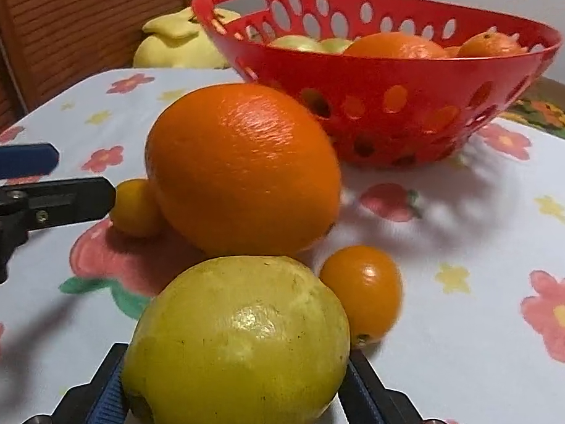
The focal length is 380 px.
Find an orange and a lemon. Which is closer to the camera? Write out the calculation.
Orange: at (244, 175), depth ≈ 13.5 cm
Lemon: at (238, 353), depth ≈ 9.0 cm
Comparison: 9.0 < 13.5
Closer to the camera: lemon
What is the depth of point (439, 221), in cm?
19.1
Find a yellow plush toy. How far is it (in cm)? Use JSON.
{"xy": [176, 44], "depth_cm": 89.6}
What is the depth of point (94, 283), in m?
0.189
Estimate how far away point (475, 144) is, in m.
0.242
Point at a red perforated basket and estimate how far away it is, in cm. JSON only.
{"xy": [399, 114], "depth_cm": 16.1}
